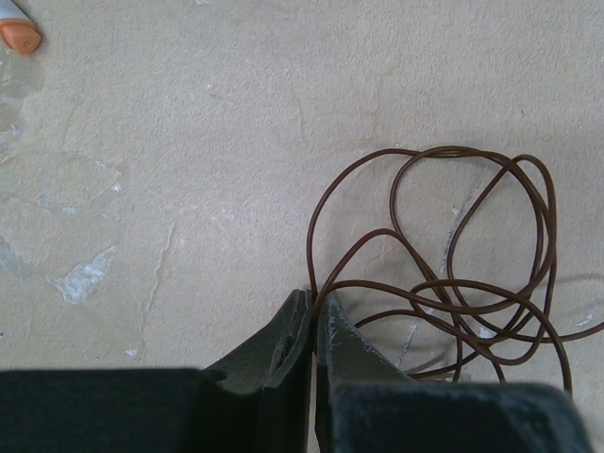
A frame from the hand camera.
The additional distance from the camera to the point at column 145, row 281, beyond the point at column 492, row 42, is 23 millimetres.
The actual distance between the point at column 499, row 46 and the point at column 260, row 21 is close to 87 millimetres.
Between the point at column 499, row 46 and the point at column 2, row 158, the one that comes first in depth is the point at column 499, row 46.
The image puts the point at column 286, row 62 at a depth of 151 millimetres.
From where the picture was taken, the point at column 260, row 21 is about 151 millimetres away.
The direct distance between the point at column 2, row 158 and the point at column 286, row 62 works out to 118 millimetres.
